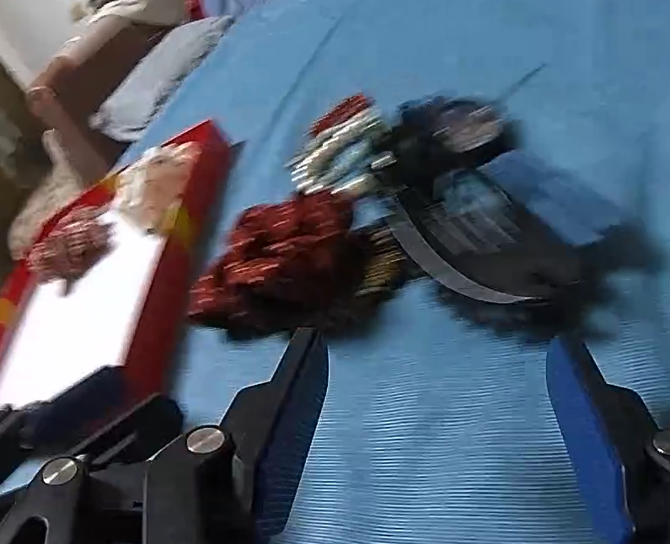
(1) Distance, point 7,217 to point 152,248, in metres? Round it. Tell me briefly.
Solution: A string stretched from point 7,217 to point 152,248 would measure 3.63 metres.
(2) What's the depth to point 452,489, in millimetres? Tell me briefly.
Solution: Point 452,489 has a depth from the camera of 158 millimetres.
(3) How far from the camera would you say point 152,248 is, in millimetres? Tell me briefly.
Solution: The distance from the camera to point 152,248 is 388 millimetres.
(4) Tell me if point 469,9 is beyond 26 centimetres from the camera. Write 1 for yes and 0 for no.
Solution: 1
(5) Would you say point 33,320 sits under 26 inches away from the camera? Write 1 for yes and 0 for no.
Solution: 1
